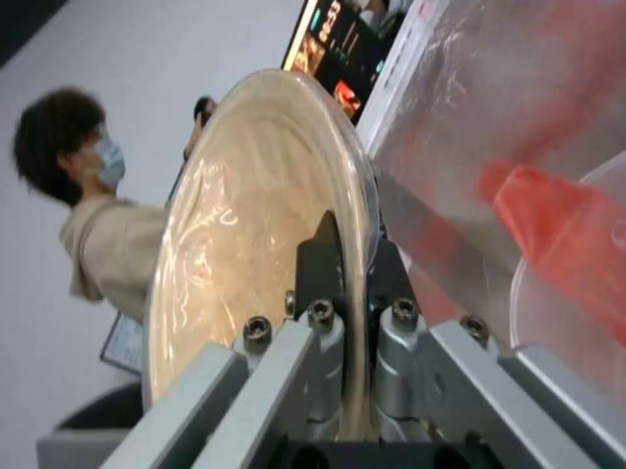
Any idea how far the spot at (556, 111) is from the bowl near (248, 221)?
About 376 millimetres
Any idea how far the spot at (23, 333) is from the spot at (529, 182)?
About 2896 millimetres
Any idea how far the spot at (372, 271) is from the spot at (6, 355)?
About 2899 millimetres
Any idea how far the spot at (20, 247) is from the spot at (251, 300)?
About 2925 millimetres
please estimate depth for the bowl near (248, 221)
About 198 millimetres
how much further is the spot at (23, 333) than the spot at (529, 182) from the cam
About 1764 millimetres
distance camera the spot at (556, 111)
About 361 millimetres
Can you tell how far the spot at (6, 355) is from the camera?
About 2073 millimetres
